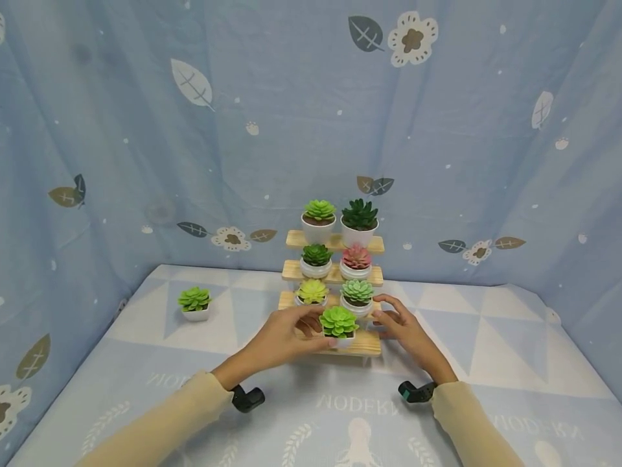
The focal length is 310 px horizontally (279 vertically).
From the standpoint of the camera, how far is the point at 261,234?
0.72 metres

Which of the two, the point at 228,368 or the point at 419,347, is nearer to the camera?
the point at 228,368

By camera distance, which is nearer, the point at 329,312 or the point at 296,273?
the point at 329,312

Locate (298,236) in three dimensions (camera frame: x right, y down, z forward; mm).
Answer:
(-26, 7, 633)

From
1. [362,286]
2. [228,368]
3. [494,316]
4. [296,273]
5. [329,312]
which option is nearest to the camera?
[228,368]

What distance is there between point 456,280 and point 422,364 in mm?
383

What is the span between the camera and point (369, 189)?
0.64 meters

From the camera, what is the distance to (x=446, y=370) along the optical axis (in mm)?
499

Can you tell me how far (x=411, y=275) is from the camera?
2.660 ft

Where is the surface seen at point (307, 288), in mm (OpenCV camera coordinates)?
(-6, 111, 556)

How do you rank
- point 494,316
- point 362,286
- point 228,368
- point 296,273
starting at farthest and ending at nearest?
1. point 494,316
2. point 296,273
3. point 362,286
4. point 228,368

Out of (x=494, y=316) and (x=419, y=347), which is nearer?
(x=419, y=347)

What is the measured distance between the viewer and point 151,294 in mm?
723

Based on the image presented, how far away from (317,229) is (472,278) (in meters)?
0.51

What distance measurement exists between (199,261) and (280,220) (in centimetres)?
27.2

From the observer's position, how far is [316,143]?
0.57 metres

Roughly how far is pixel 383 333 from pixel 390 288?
0.18m

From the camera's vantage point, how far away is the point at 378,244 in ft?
2.06

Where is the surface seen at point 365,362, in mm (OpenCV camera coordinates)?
(106, 278, 593)

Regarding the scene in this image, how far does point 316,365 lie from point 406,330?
0.618 ft

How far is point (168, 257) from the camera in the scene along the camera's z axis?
2.658 feet

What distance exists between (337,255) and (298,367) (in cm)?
24.9

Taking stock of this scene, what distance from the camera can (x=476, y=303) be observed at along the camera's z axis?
2.462 ft
